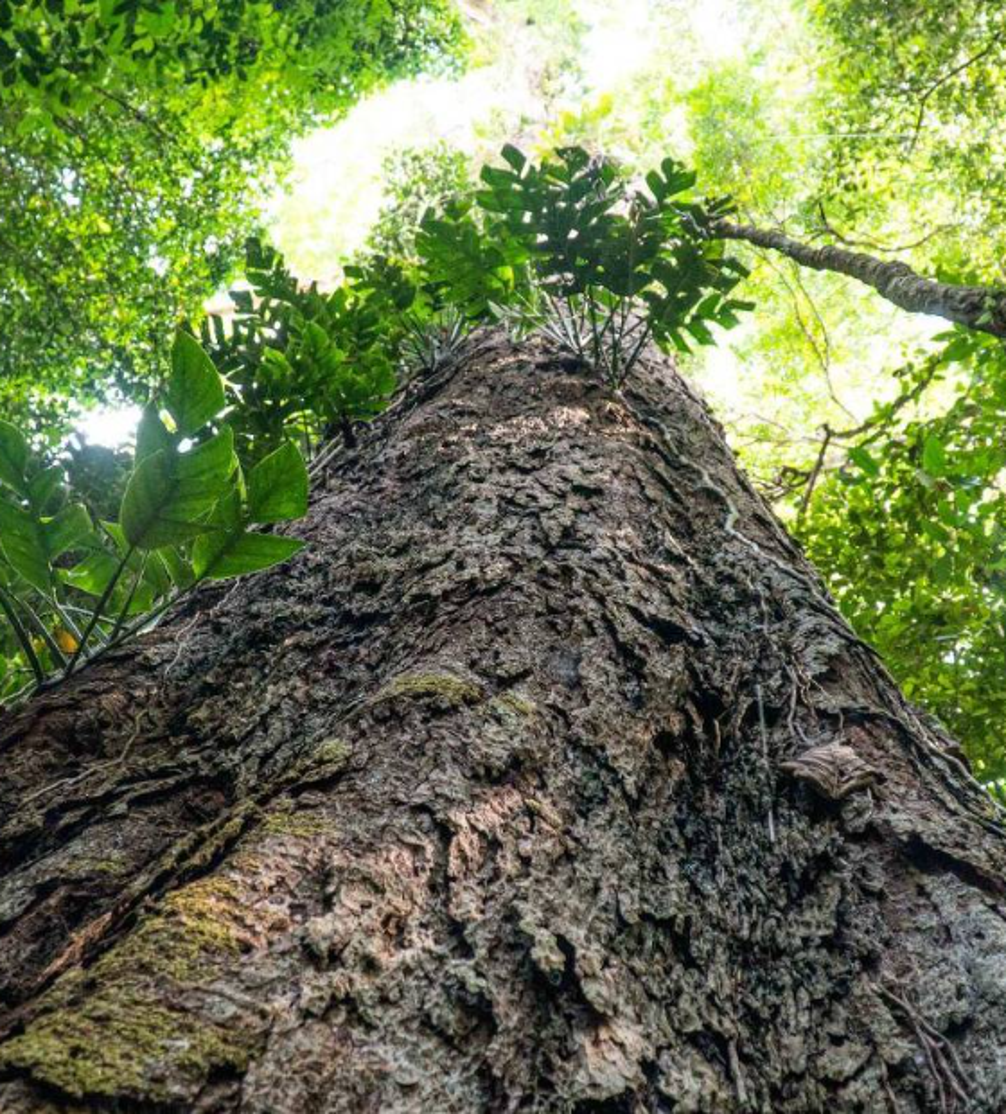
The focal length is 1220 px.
What would you say the width of the green leaf at pixel (176, 493) is?
About 0.13 m
What is the length of the knot on trunk at its widest or tallest, whichever is longer?
About 0.14 m
How far into the scene is the green leaf at pixel (176, 493), counting from the camera?
About 1.66 m
What's the depth of the knot on trunk in this frame?
About 1.65 m
